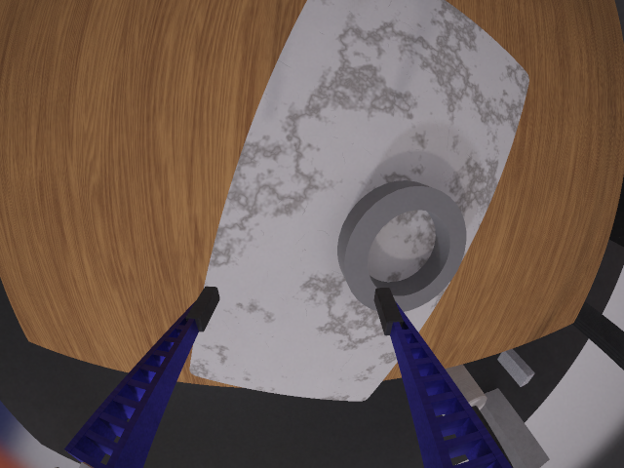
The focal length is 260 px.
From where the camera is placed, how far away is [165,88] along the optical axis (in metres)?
0.15

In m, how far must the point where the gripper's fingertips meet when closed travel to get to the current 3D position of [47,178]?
0.26

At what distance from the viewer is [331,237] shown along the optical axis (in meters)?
0.21

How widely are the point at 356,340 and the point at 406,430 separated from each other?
231.7 cm

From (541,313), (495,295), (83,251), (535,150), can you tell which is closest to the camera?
(83,251)

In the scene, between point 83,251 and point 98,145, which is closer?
point 98,145

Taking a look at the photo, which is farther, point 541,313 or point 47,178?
point 541,313

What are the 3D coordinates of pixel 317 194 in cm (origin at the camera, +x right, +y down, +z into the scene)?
(0.4, -3.0, 19.7)

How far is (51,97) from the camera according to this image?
129 millimetres

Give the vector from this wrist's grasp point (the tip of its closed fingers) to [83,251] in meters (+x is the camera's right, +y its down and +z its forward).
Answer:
(-0.209, -0.013, 0.062)

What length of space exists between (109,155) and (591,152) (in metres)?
0.59

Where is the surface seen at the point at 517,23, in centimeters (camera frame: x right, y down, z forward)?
(22.0, -22.5, 15.5)

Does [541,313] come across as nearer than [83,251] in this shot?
No

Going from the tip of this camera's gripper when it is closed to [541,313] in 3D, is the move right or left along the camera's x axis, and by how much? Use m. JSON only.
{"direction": "right", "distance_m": 0.399}

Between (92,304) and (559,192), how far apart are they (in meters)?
0.57

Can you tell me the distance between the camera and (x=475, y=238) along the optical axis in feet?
0.77

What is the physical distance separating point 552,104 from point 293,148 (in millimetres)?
310

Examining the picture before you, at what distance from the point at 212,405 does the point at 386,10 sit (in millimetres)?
1803

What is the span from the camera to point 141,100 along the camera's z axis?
0.15m

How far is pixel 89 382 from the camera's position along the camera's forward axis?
3.803ft

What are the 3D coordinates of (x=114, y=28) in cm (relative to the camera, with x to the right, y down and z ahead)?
(-16.0, -16.6, 12.3)

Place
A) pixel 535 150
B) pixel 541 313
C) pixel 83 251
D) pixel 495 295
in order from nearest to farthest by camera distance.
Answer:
pixel 83 251, pixel 535 150, pixel 495 295, pixel 541 313

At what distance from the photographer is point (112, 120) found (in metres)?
0.15

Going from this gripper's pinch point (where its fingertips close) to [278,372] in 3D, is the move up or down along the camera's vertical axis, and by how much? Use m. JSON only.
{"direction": "down", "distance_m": 0.123}

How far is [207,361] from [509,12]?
0.50 metres

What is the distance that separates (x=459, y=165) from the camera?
20.4 cm

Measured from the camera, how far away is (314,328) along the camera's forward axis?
0.24m
